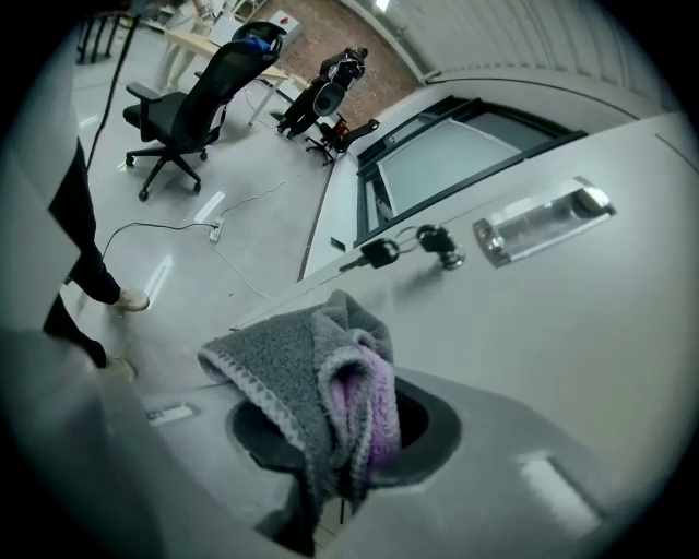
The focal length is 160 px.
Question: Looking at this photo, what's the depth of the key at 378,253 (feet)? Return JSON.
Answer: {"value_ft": 0.4}

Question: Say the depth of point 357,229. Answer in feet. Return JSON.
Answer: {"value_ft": 5.6}

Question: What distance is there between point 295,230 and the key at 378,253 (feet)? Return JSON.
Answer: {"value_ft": 5.0}

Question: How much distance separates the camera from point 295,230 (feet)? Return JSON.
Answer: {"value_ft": 4.9}

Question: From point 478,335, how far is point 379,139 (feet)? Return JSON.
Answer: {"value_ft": 12.5}

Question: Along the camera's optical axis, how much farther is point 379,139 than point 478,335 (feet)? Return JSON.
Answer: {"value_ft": 8.3}

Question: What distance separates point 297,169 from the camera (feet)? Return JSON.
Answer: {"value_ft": 6.3}

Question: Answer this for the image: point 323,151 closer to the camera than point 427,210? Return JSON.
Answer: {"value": false}

